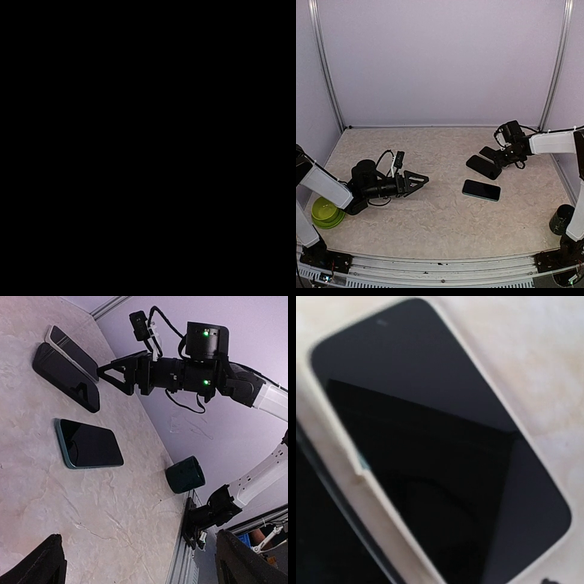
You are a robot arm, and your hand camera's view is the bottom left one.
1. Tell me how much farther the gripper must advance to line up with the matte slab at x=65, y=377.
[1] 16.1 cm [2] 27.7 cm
2
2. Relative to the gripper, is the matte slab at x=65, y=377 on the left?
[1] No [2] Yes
2
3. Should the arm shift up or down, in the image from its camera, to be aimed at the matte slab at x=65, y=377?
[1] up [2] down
1
